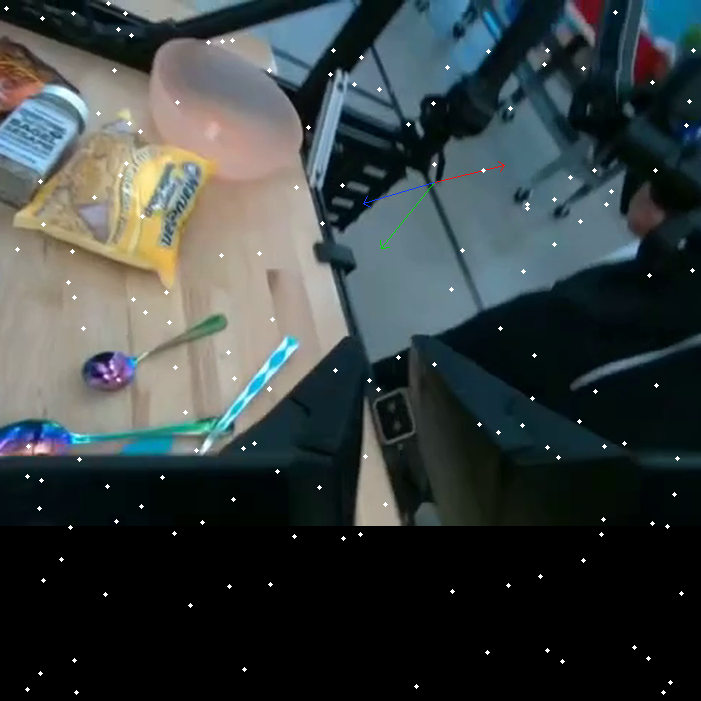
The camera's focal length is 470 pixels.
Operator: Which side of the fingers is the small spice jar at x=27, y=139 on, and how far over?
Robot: Left by 0.250 meters
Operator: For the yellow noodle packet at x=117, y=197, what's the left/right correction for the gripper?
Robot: Left by 0.189 meters
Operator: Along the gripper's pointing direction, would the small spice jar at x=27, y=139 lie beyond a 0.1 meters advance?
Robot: Yes
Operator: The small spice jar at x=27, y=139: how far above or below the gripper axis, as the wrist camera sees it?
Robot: Up by 0.026 meters
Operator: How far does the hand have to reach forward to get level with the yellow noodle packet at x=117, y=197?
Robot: Roughly 0.276 meters
